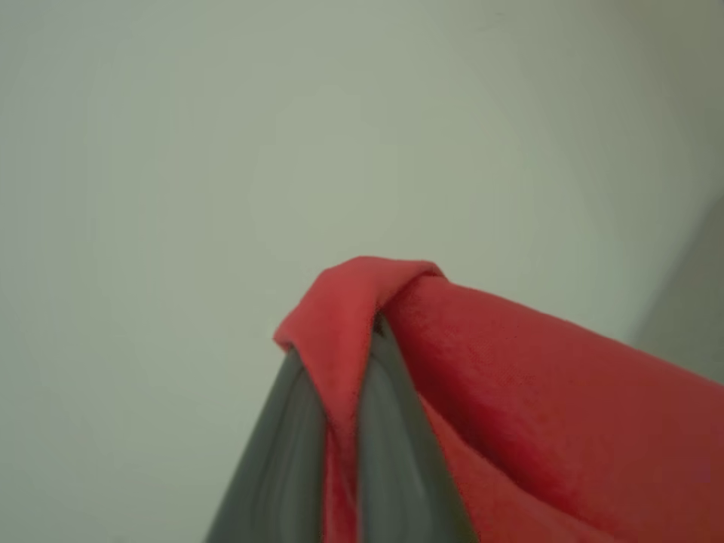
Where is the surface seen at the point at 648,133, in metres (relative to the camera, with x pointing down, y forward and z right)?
(-0.229, 0.647, 0.477)

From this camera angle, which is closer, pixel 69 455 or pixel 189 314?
pixel 69 455

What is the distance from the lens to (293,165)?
0.422 m

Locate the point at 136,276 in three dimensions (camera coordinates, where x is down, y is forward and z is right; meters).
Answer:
(0.005, 0.349, -0.222)

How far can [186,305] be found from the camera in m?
0.366

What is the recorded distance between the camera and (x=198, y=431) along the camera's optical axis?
12.73 inches

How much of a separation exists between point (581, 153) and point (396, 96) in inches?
11.50

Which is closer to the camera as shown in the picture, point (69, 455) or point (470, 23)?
point (69, 455)

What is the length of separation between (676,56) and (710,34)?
125 millimetres

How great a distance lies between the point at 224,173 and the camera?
39.6cm

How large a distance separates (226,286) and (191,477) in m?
0.180

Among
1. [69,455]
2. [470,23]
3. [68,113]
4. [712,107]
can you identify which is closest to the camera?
[69,455]

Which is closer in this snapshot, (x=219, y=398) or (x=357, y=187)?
(x=219, y=398)

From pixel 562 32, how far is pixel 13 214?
76.0cm

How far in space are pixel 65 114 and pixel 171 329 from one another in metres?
0.250

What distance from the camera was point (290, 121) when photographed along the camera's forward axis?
426 millimetres

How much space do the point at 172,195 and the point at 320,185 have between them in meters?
0.162

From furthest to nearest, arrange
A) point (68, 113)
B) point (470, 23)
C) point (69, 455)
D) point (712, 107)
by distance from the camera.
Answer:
1. point (712, 107)
2. point (470, 23)
3. point (68, 113)
4. point (69, 455)

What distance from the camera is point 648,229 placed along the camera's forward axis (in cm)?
57.6

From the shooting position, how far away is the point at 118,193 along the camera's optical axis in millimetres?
354

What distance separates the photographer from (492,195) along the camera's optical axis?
48.9 cm

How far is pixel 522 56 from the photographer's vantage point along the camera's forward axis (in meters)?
0.553

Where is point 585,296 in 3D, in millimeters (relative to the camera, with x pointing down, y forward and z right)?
(32, 487, 278)
